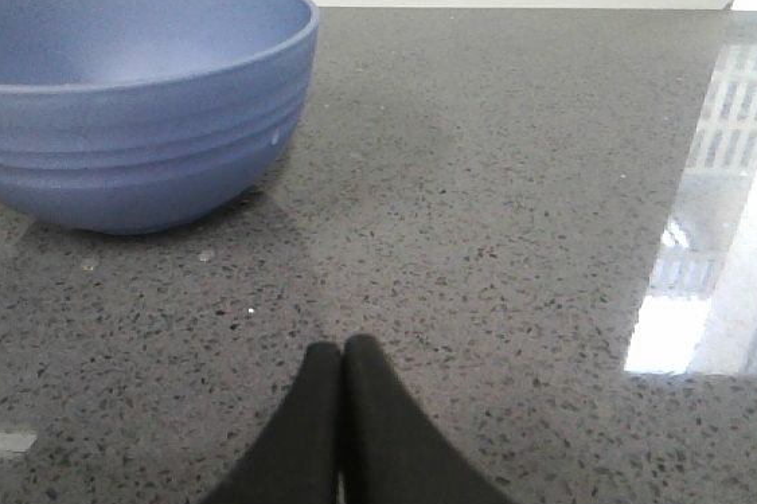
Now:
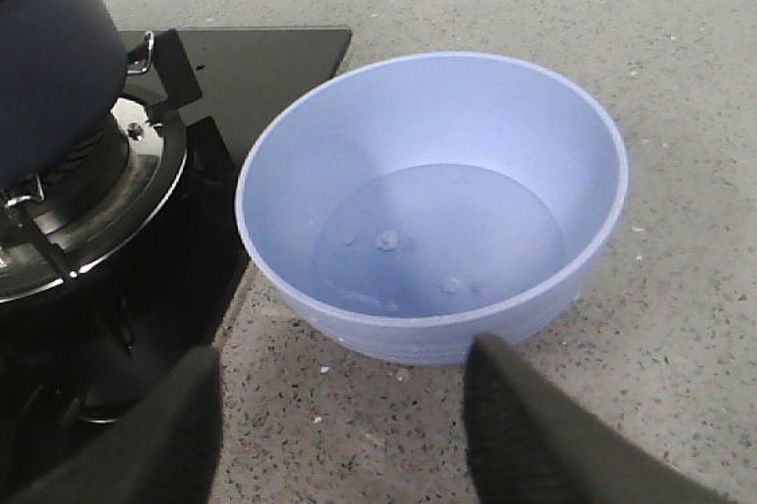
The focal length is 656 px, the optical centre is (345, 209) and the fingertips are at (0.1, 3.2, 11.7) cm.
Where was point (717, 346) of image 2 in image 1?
[419, 222]
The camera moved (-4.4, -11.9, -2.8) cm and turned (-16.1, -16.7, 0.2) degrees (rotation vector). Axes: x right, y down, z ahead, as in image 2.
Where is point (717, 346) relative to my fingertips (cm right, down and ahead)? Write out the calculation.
Same point in image 1: (419, 222)
Lens distortion: small
With the camera's turn undone = (419, 222) rotated by (16.1, 16.7, -0.2) degrees = (633, 25)
Disparity in y = 25 − 346 = -321 px
Pixels from centre = 25 − 209 = -184 px
Depth = (focal length × move down − pixels from centre × move ahead) ÷ disparity = (656 × (-11.9) − (-184) × (-2.8)) ÷ (-321) = (-7806.4 − 515.2) ÷ (-321) = -8321.6 ÷ (-321) = 25.9 cm
Right of the camera ≈ 14.5 cm
Down from the camera ≈ 5.3 cm
From the fingertips = (right, down, depth) − fingertips = (14.5, 5.3, 25.9) − (0.1, 3.2, 11.7) = (14.4, 2.1, 14.2) cm
Would the fingertips close on that exact spot? no
